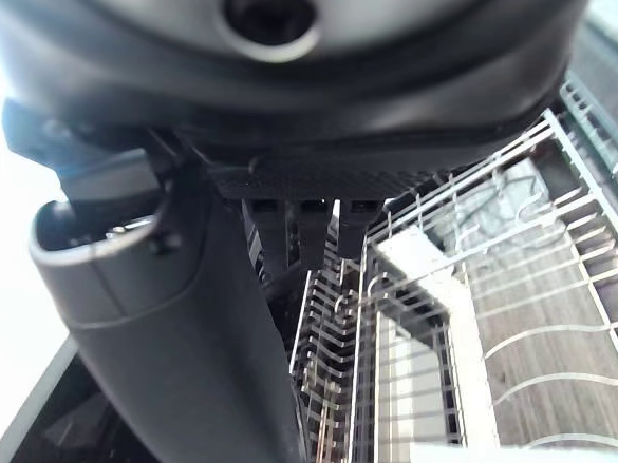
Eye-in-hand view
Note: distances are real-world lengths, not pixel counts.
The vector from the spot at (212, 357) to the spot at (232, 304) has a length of 0.4 inches.
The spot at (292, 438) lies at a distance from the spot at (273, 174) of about 2.8 inches.
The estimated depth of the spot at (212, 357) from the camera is 2.3 inches.
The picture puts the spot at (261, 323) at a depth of 2.8 inches.
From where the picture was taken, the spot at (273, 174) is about 2.8 inches away.
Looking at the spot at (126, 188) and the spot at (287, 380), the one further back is the spot at (287, 380).
